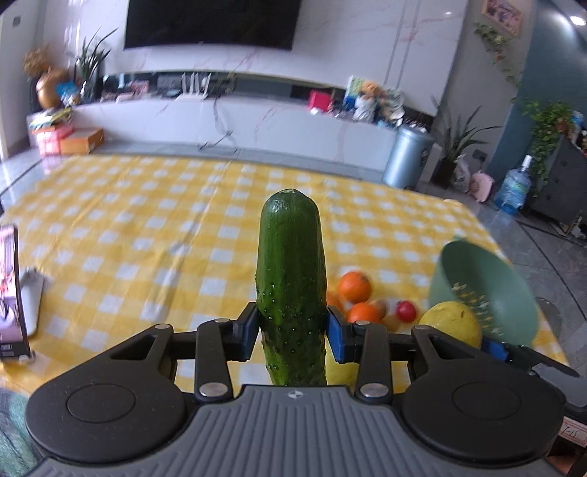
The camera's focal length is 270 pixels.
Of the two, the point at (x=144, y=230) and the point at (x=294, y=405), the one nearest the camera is the point at (x=294, y=405).
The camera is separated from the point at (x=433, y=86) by 1.66 metres.
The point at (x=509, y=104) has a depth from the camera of 1.65 metres.
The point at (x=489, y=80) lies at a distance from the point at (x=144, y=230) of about 2.61 metres.
